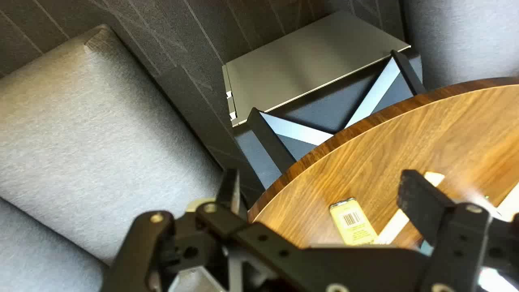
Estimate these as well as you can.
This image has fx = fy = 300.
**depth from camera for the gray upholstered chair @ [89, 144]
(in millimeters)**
approximately 1021 mm

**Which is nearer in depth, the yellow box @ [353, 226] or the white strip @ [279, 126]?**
the yellow box

